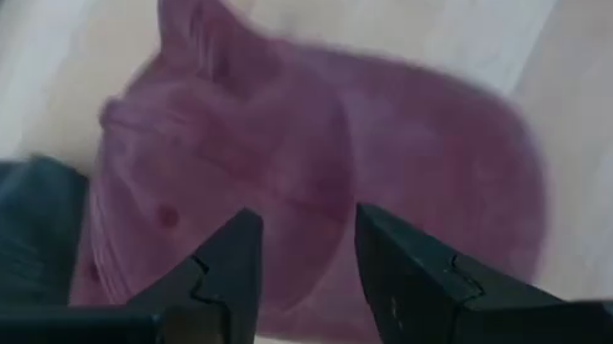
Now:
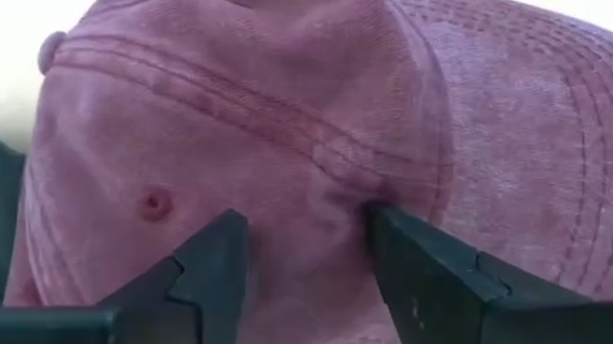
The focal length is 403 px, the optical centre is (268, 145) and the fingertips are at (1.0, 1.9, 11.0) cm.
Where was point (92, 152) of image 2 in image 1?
[133, 182]
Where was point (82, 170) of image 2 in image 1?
[126, 192]
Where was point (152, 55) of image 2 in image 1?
[170, 120]
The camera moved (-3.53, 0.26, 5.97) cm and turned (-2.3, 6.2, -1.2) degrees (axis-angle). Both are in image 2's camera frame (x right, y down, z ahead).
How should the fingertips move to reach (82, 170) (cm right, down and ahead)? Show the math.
In image 1: (126, 192)
Lens distortion: small
Corrected for the turn = (126, 192) rotated by (2.3, -6.2, 1.2) degrees = (75, 174)
Parallax in x = 75 − 82 = -7 px, too small to triangulate
Depth by eye ≈ 11.1 cm
Right of the camera = (x − centre x) × depth / focal length = (82 − 268) × 11.1 / 403 = -5.1 cm
Down from the camera = (y − centre y) × depth / focal length = (170 − 145) × 11.1 / 403 = 0.7 cm
Offset = (right, down, depth) − fingertips = (-5.1, 0.7, 11.1) − (1.0, 1.9, 11.0) = (-6.1, -1.2, 0.1) cm
Between the fingers? no
